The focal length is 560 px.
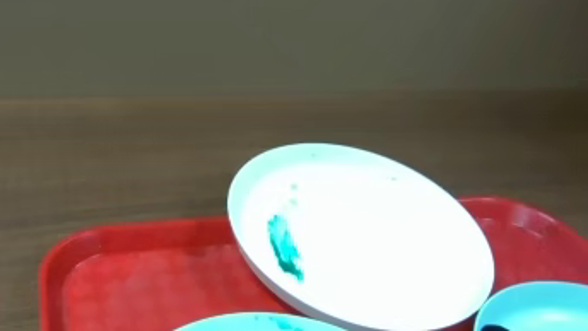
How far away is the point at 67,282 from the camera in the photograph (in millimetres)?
336

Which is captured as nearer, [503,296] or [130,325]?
[130,325]

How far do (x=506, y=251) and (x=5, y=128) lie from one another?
1.478 feet

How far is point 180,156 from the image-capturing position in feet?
1.680

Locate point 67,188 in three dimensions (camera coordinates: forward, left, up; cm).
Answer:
(43.0, 18.5, -1.9)

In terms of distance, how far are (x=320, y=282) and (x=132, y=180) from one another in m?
0.187

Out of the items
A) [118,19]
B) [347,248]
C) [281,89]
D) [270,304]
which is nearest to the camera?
[270,304]

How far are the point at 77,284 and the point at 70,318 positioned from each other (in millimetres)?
29

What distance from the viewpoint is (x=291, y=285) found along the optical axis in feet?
1.195

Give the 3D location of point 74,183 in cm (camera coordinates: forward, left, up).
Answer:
(43.9, 18.2, -1.5)

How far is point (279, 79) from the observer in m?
0.681

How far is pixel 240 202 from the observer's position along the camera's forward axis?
398mm

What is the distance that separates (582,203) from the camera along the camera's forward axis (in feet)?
1.872

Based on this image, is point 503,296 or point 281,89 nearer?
point 503,296

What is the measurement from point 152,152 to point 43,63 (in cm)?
17.0

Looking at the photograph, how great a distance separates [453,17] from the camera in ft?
2.414

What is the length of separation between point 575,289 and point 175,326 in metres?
0.267

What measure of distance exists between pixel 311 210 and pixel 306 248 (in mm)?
45

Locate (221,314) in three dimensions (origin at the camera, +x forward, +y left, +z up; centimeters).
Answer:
(34.2, 4.6, -9.3)

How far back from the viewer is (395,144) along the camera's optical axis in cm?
61.9

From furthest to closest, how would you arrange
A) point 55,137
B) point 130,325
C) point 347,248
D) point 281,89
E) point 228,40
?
point 281,89 → point 228,40 → point 55,137 → point 347,248 → point 130,325

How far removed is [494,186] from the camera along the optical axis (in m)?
0.570
